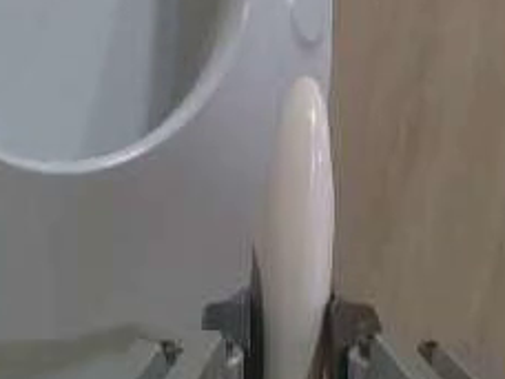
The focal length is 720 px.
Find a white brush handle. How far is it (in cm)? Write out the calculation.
Location: (295, 240)
Edge pixels: (258, 241), (331, 241)
Size in the image = 331 − 258 = 73 px
Actual size ≈ 2.0 cm
Depth = focal length × actual size ÷ size in the image = 720 × 2.0 ÷ 73 = 19.7 cm
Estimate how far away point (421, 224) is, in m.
0.730
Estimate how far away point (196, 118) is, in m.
0.366
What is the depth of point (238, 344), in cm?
18.5
